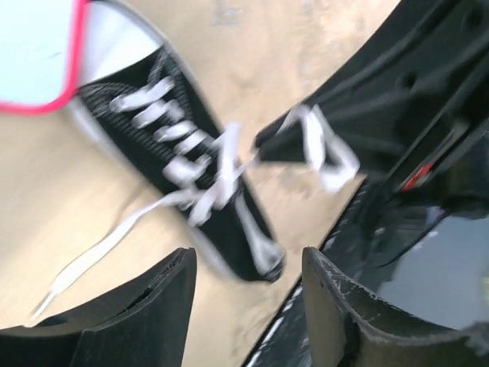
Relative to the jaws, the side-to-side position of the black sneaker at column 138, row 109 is 7.8 centimeters left.
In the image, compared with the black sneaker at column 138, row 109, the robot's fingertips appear lower.
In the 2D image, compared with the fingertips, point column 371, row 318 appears lower.
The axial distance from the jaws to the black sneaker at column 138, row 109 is 12.0 centimeters.
